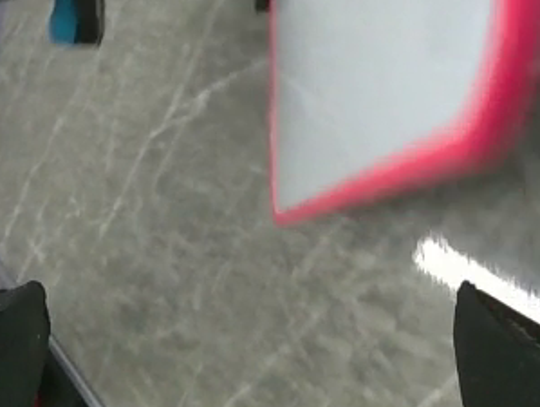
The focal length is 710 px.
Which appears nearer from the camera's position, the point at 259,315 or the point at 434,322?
the point at 434,322

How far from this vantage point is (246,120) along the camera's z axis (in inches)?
17.88

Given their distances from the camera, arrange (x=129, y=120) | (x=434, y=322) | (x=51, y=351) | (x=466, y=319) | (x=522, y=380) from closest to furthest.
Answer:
(x=522, y=380) < (x=466, y=319) < (x=434, y=322) < (x=129, y=120) < (x=51, y=351)

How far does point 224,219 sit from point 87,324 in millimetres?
205

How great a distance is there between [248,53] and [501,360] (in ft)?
1.194

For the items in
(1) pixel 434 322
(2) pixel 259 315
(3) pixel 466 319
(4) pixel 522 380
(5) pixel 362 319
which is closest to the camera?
(4) pixel 522 380

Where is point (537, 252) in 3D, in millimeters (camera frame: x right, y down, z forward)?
(115, 21, 304)

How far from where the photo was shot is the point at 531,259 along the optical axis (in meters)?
0.305

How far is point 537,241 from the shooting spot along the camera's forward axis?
0.304 metres

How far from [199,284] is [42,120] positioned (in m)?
0.299

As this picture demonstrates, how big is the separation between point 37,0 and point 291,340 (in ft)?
1.557

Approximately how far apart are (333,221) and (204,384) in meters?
0.158

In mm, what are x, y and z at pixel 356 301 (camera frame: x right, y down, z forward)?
(46, 52, 377)

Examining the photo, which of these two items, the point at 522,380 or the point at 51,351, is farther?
the point at 51,351

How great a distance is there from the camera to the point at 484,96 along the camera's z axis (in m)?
0.108

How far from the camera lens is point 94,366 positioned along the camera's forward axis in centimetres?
58.8

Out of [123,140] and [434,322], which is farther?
[123,140]

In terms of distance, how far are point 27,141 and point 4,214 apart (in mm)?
90

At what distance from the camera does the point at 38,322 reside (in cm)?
14.4

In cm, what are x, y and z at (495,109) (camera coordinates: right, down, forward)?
(3.4, -1.4, 10.8)

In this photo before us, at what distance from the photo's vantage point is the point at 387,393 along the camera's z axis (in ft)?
1.180

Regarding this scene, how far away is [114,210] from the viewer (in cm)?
57.5

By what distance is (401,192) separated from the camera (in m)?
0.360
